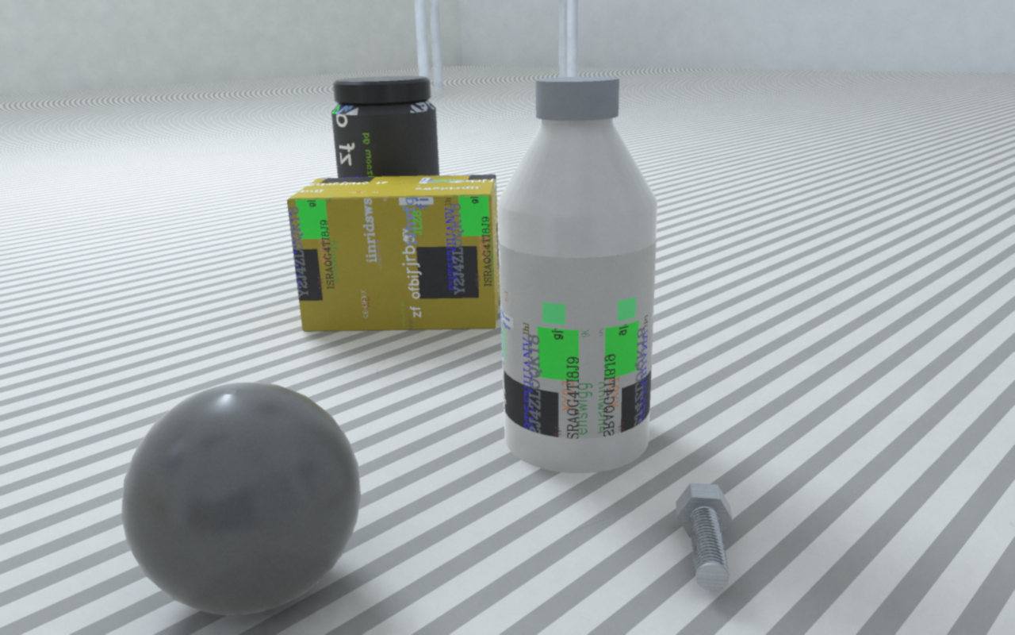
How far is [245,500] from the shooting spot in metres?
0.205

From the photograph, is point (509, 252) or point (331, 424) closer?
point (331, 424)

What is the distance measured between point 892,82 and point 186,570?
2392 mm

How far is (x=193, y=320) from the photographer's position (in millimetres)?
487

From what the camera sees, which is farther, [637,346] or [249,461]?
[637,346]

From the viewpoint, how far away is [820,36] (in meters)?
2.815

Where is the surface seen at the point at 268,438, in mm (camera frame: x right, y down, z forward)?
(-64, 32, 213)

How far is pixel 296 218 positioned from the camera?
17.29 inches

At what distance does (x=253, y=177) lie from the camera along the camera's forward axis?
98.3cm

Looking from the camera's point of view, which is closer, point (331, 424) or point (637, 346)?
point (331, 424)

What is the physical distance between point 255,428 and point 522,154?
93.2 centimetres

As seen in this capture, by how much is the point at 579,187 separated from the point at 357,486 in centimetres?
12.4

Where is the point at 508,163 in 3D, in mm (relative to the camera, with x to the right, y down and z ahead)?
(2, -198, 1029)

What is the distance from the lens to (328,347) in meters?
0.439

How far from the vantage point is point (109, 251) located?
654 mm

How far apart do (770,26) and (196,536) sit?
10.280 ft

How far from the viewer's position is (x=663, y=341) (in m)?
0.433
